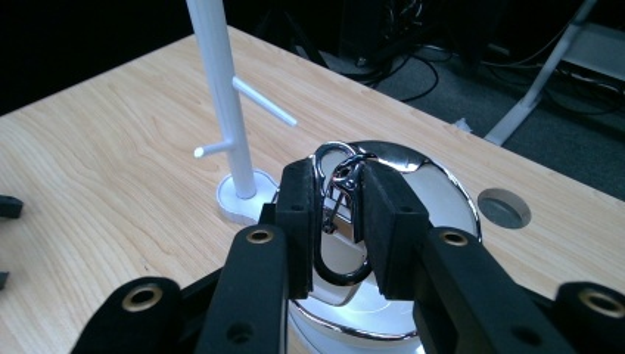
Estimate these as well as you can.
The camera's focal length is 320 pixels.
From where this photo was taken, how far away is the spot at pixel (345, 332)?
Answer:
17.4 centimeters.
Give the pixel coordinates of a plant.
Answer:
No plant in this image.
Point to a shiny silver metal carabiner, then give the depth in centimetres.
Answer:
(341, 221), 10.9 centimeters
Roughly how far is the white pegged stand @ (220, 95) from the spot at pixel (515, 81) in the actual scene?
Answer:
174.5 centimeters.
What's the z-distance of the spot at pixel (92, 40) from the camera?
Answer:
75.0 centimeters.
